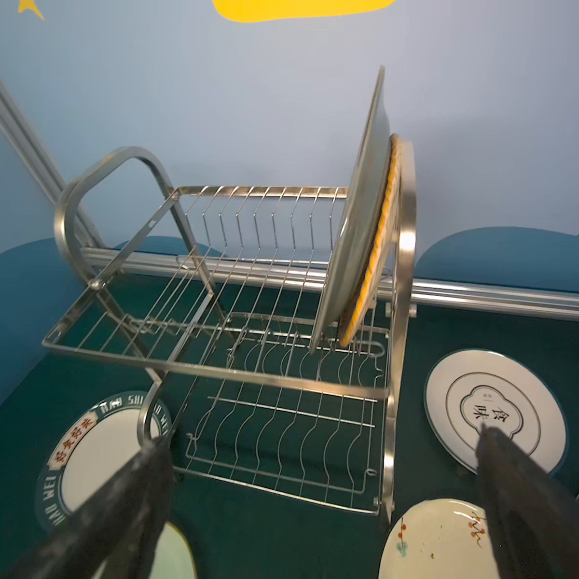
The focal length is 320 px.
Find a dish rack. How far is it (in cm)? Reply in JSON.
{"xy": [285, 415], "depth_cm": 54.9}
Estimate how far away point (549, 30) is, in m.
0.38
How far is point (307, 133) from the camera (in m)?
0.52
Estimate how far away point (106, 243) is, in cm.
81.2
